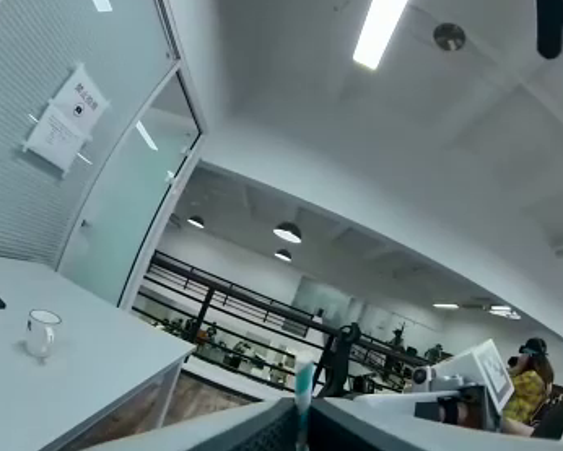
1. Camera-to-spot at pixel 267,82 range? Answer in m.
3.03 m.
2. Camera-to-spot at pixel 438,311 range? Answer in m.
3.78 m.
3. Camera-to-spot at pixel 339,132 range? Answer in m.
2.86 m.
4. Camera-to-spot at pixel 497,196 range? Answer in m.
2.80 m.
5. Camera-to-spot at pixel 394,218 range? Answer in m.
2.57 m.
